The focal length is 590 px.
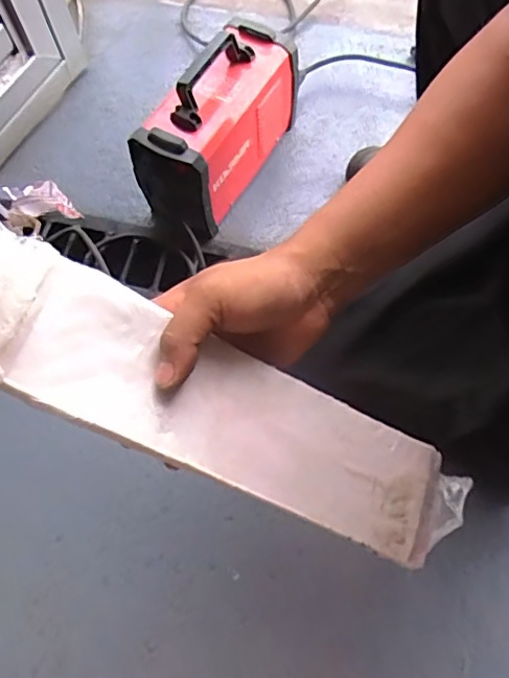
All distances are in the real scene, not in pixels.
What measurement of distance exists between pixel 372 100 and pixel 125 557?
81.5cm

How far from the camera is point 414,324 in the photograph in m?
0.466

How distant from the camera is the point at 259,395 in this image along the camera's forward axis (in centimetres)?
38.3

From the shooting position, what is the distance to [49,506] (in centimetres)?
77.6

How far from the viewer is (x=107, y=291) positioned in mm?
349

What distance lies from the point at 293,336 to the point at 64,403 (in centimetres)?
14.6

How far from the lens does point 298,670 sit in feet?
2.334

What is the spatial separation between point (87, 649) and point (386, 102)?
92.0 cm

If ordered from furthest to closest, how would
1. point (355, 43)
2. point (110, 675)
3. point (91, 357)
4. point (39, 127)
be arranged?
point (355, 43), point (39, 127), point (110, 675), point (91, 357)

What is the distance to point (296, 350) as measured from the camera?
1.298 feet

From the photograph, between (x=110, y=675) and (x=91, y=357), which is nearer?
(x=91, y=357)

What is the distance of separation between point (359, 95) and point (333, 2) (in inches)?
9.46

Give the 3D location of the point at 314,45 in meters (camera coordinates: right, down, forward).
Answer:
(0.112, -0.550, 1.046)

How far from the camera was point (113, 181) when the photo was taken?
94.6 centimetres

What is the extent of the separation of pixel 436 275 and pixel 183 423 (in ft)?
0.774

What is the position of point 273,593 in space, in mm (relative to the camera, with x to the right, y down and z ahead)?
(22, 292, 734)

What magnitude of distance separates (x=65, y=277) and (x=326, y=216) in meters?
0.167

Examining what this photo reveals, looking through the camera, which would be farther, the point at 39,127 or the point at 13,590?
the point at 39,127

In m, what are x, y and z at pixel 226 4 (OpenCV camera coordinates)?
(-0.055, -0.654, 1.083)

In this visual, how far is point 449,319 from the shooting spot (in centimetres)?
45.9

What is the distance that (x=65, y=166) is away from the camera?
0.938 metres

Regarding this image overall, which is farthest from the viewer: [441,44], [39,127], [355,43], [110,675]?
[355,43]

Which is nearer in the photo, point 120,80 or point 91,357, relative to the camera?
point 91,357
